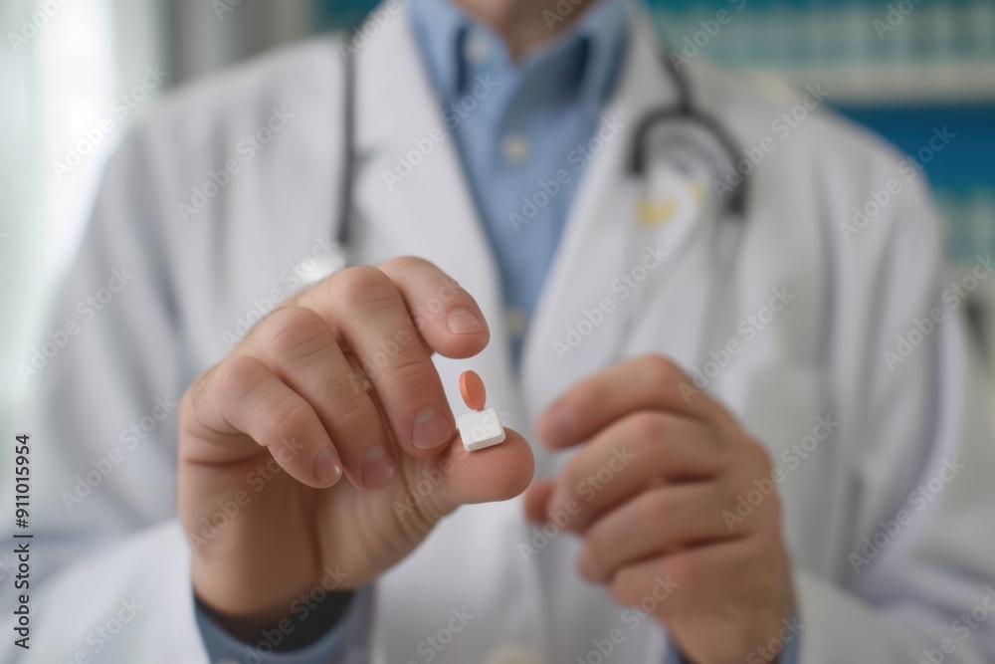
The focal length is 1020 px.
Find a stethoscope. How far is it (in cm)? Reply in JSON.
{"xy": [633, 169], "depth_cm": 52.4}
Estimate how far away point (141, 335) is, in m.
0.48
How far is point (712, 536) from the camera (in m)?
0.38
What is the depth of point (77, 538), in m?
0.44
